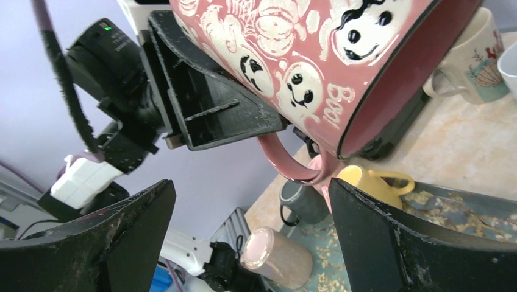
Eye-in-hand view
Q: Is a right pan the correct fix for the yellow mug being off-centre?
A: yes
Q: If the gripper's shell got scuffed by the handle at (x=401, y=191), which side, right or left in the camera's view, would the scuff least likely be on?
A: left
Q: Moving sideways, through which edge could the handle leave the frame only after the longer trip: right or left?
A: left
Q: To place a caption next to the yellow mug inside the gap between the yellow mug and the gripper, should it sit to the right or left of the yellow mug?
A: left
